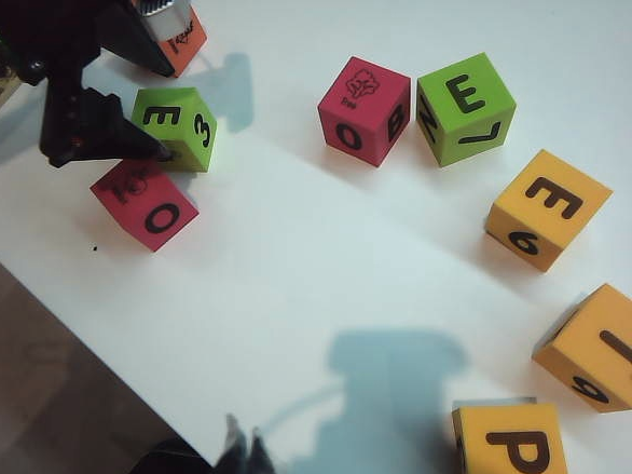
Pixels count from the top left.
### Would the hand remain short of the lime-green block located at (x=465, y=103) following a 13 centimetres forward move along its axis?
yep

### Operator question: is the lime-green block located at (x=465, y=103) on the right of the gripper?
yep

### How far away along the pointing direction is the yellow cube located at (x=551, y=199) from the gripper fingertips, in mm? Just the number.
222

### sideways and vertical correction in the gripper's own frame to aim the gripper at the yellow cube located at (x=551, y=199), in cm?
right 16.6, down 4.8

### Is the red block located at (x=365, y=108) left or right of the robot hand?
right

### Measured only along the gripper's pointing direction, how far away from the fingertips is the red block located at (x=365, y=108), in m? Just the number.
0.300

